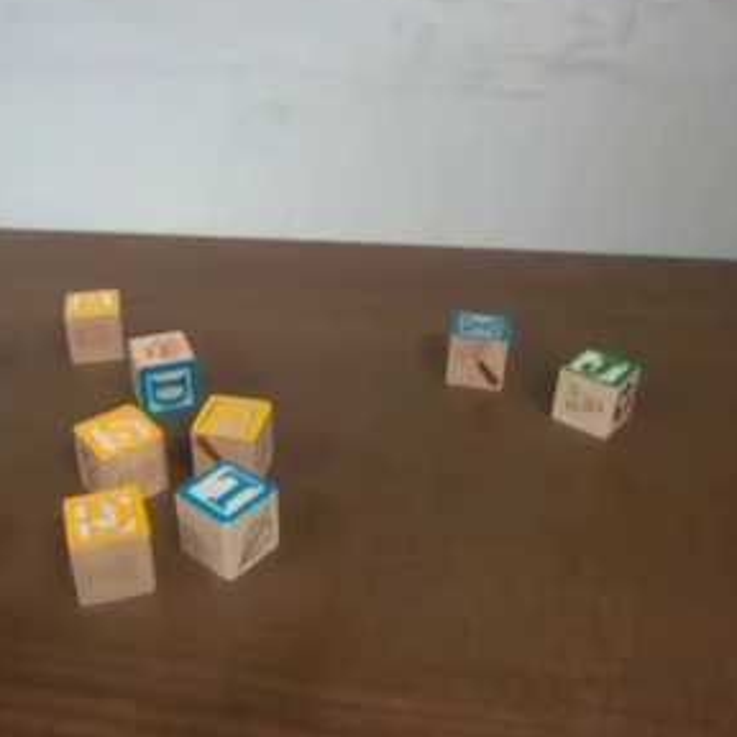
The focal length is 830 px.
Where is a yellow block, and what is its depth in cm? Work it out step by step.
Pixel: (108, 510)
Edges: (64, 526), (144, 510)
Size in the image = sqrt((144 - 64)^2 + (526 - 510)^2) = 82 px
True size ≈ 3.1 cm
Distance from the camera = focal length * true size / size in the image = 830 * 3.1 / 82 = 31.4 cm
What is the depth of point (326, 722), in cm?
27.8
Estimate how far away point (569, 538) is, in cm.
35.6
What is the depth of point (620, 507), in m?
0.372
